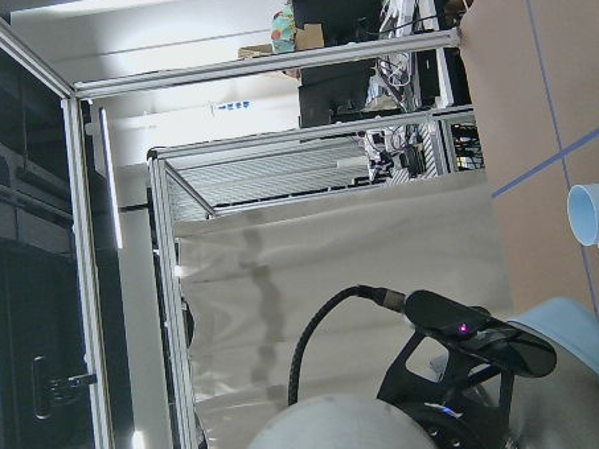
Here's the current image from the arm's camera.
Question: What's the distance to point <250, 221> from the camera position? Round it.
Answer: Somewhere near 197 centimetres.

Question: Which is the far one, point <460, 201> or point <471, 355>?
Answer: That would be point <460, 201>.

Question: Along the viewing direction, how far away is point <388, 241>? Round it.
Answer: It's about 194 centimetres away.

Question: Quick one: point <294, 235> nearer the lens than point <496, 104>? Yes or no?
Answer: No

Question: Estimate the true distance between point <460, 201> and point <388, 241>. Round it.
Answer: The distance is about 27 centimetres.

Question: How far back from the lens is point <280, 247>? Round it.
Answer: Maybe 196 centimetres.

